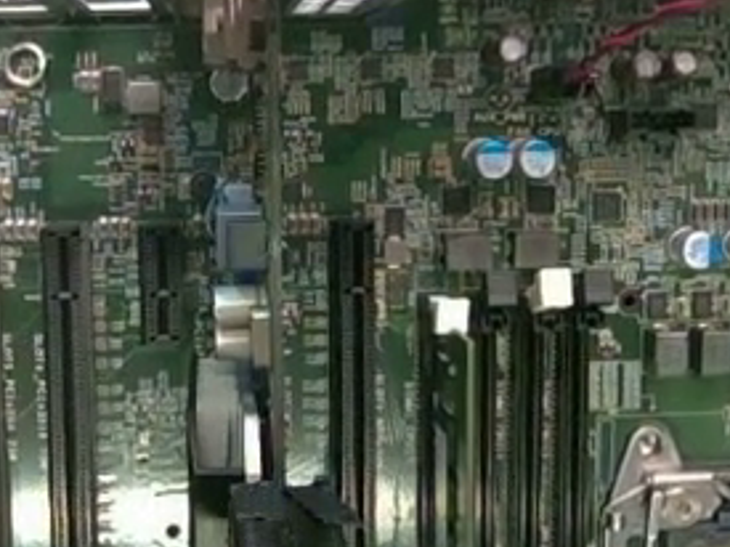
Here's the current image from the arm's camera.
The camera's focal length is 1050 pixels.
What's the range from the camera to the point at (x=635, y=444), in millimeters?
The point at (x=635, y=444) sits 245 millimeters from the camera.
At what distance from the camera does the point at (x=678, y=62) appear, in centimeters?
From the viewpoint of this photo, the point at (x=678, y=62) is 22.2 centimeters away.
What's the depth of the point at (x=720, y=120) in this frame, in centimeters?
Along the camera's viewing axis, the point at (x=720, y=120) is 23.9 centimeters out.
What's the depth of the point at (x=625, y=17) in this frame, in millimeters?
Along the camera's viewing axis, the point at (x=625, y=17) is 230 millimeters out.
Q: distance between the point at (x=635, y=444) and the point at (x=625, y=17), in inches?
The point at (x=635, y=444) and the point at (x=625, y=17) are 3.7 inches apart.
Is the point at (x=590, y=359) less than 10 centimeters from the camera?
No
